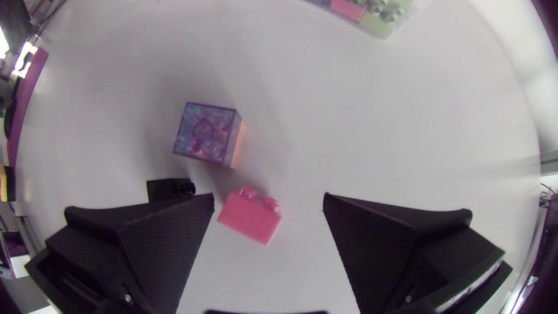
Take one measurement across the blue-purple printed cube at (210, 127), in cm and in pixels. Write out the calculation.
Actual size: about 3.0 cm
Edge pixels: (204, 160), (215, 106)
Size in pixels = sqrt((215 - 204)^2 + (160 - 106)^2) = 55 px
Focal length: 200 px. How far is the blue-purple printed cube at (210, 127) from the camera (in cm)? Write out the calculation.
Distance from the camera = focal length * actual size / size in pixels = 200 * 3.0 / 55 = 10.9 cm
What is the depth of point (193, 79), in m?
0.149
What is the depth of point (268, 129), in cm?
14.1
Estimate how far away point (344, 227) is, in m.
0.080
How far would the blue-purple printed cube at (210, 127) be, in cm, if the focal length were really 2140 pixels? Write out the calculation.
Distance from the camera = focal length * actual size / size in pixels = 2140 * 3.0 / 55 = 116.7 cm
